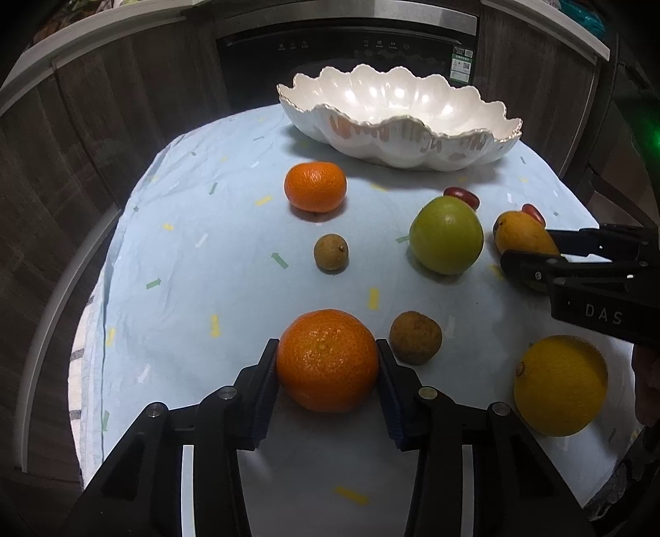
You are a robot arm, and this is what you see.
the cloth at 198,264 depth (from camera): 169mm.
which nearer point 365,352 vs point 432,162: Point 365,352.
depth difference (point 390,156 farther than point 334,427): 77mm.
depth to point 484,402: 107mm.
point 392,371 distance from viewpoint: 91mm.
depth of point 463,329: 133mm.
